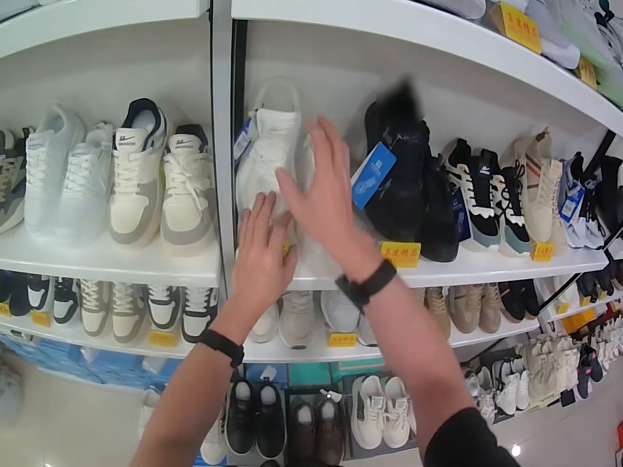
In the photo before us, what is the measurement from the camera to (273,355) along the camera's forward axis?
815 mm

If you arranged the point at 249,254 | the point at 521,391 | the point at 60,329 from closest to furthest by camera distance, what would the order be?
the point at 249,254
the point at 60,329
the point at 521,391

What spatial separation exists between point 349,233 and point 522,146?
23.08 inches

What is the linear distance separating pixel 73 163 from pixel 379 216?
555 mm

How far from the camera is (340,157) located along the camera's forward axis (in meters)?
0.383

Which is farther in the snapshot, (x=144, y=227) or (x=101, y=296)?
(x=101, y=296)

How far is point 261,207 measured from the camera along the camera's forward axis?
45.1 cm

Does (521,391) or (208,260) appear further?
(521,391)

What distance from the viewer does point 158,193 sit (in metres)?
0.490

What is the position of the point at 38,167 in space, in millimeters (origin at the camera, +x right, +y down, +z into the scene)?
(-486, -118, 401)

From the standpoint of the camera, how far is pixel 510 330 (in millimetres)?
887

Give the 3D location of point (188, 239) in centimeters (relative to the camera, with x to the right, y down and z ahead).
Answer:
(-18.9, 1.0, 46.1)

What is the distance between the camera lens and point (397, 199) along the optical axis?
50.7 cm

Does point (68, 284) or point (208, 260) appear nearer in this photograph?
point (208, 260)

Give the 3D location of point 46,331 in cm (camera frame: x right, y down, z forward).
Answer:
(-79.8, 30.6, 67.8)

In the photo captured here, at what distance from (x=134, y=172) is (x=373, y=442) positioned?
1.024 m

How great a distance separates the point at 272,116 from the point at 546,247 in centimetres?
65.9

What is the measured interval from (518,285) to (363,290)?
92.1 cm

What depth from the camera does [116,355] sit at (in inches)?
33.48

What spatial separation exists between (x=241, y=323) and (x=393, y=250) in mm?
272

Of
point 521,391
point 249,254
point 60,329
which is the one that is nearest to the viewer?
point 249,254

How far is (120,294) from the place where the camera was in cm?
70.2

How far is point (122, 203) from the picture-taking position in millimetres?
437
